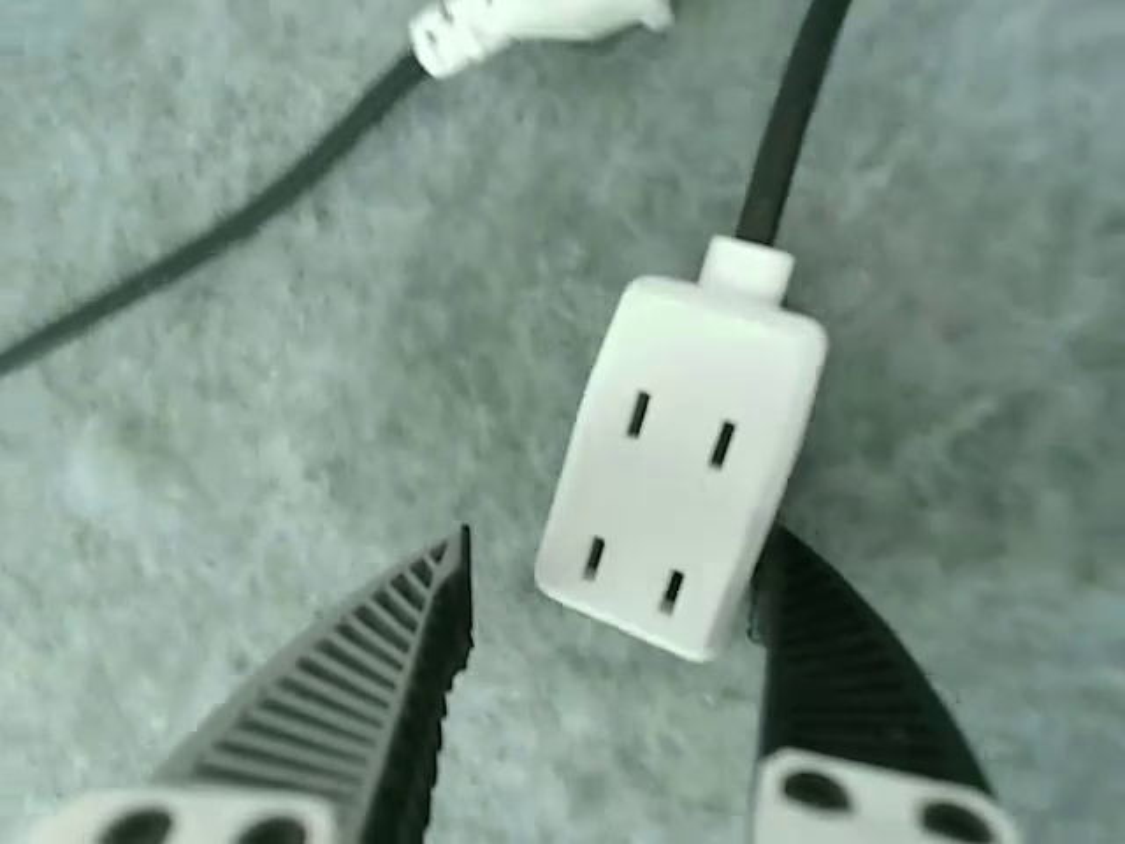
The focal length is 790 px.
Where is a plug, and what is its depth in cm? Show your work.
Position in the image: (700, 391)
Edges: (617, 626), (755, 245)
Size in the image = sqrt((755 - 617)**2 + (626 - 245)**2) = 405 px
True size ~ 5.2 cm
Distance = focal length * true size / size in the image = 790 * 5.2 / 405 = 10.1 cm
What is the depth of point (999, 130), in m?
0.105
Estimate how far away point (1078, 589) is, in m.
0.108
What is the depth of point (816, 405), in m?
0.117
